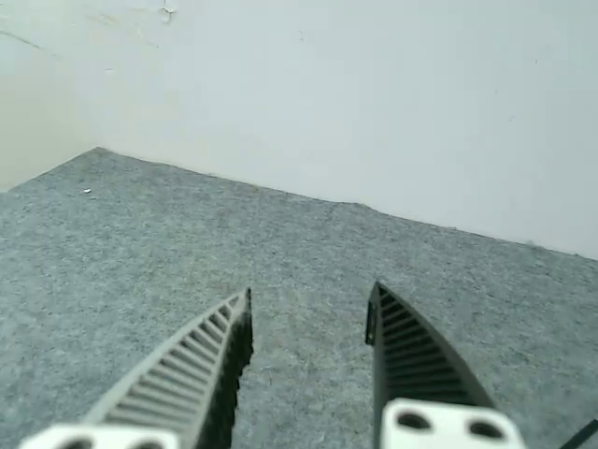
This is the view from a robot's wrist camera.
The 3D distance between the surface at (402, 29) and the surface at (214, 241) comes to 26.8 cm.
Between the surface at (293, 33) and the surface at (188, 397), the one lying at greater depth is the surface at (293, 33).
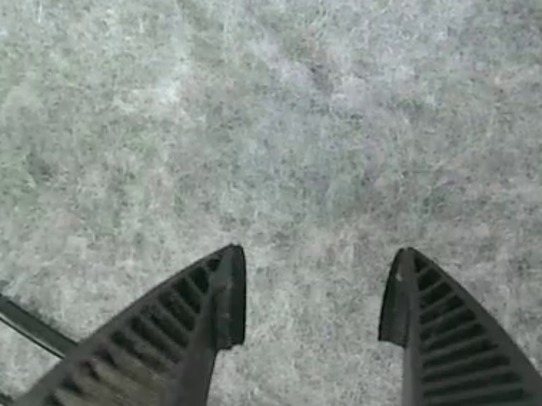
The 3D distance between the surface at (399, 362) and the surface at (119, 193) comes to 9.0 cm.
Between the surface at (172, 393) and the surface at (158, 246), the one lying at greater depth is the surface at (158, 246).
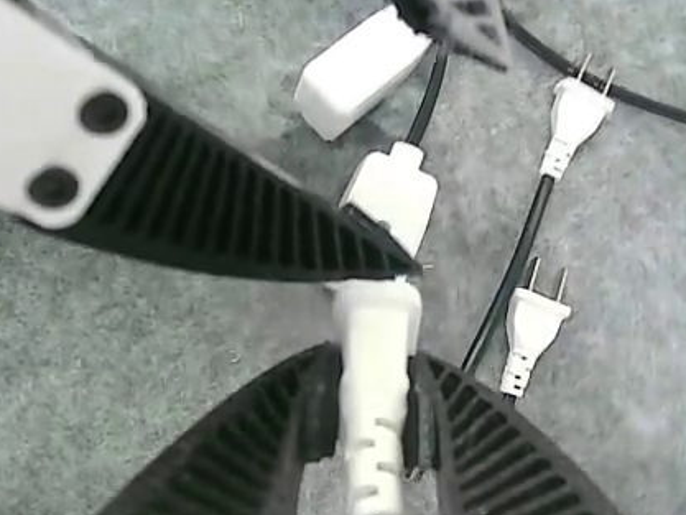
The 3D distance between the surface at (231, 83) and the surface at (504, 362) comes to 14.3 cm.
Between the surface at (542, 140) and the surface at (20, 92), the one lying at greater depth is the surface at (542, 140).
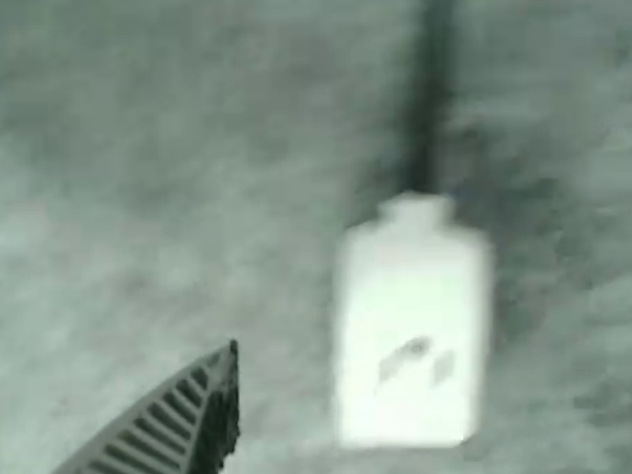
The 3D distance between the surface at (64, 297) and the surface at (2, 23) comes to 6.1 cm.
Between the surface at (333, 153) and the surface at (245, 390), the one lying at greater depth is the surface at (245, 390).
